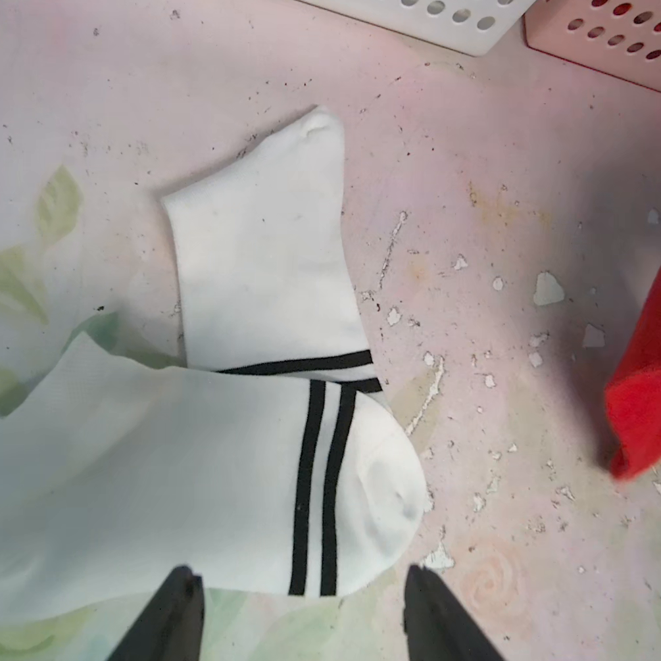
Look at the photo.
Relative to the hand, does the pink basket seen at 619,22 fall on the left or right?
right

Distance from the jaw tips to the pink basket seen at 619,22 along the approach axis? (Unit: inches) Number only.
8.7

